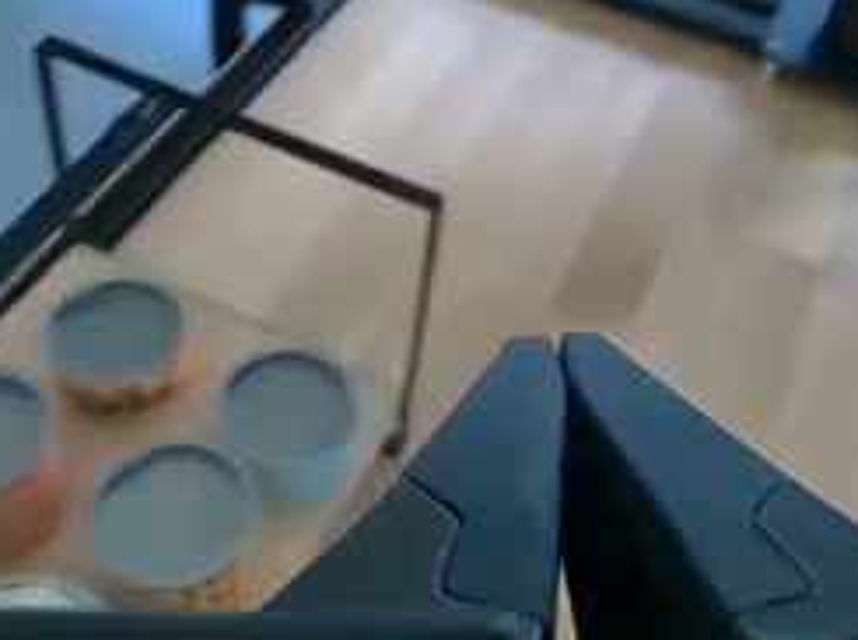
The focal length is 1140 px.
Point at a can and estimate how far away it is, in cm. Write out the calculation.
Location: (173, 501)
Edge pixels: (92, 517), (260, 517)
Apparent size = 260 - 92 = 168 px
Actual size ≈ 6.4 cm
Distance = focal length · actual size / apparent size = 1140 · 6.4 / 168 = 43.4 cm
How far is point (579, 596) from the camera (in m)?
0.091
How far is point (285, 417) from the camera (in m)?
0.504
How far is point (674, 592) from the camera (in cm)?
6.7
